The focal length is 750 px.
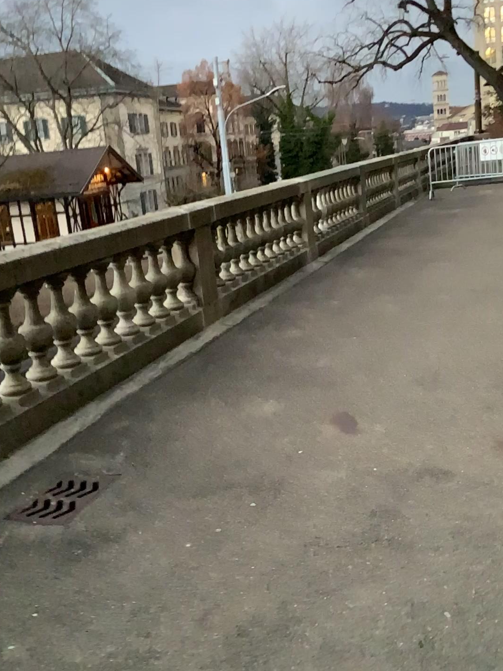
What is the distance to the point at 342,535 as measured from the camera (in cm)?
292

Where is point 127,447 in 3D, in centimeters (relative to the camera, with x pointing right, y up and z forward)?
(-68, -61, 418)

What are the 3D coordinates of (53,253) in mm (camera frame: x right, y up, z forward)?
(-1265, 528, 4782)

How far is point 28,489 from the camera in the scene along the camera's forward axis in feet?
12.6

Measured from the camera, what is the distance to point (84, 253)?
4987mm

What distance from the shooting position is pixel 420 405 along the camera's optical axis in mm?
4166

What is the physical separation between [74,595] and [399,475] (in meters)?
1.46

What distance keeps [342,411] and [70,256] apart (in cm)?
207

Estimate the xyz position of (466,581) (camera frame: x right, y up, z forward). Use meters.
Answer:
(0.72, -0.82, 2.52)

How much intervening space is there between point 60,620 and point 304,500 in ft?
3.64

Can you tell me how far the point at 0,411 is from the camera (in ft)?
14.1

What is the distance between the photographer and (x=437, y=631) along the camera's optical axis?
2.29 meters

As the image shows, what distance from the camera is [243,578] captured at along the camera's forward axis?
2.72 m

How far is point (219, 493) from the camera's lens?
3.45 metres

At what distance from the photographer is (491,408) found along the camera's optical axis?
398 centimetres
